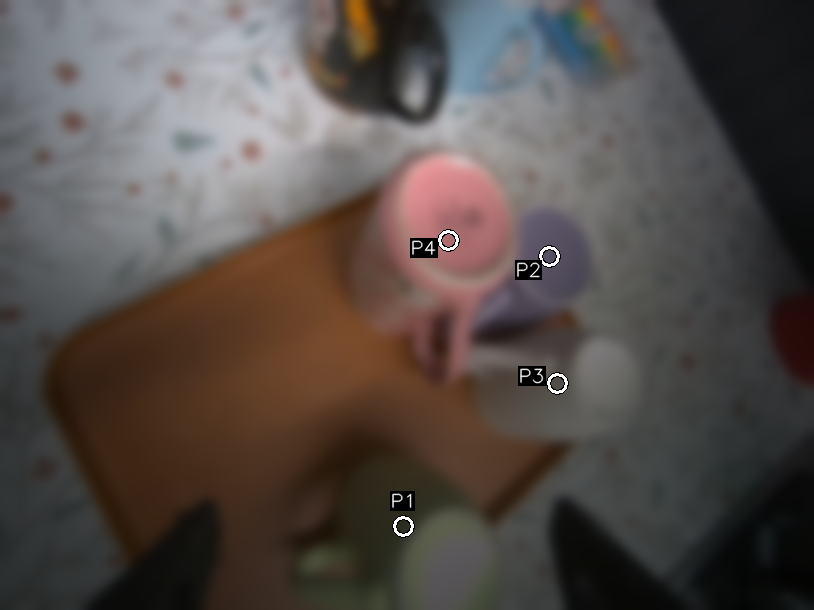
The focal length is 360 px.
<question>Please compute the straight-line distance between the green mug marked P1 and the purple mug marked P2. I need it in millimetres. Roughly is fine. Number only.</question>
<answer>189</answer>
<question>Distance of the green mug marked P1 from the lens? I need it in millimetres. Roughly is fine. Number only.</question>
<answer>177</answer>
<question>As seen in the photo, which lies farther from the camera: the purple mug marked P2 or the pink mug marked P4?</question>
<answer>purple mug</answer>
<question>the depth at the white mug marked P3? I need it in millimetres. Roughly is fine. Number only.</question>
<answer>224</answer>
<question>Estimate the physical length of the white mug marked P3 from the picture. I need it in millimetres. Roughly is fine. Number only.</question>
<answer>117</answer>
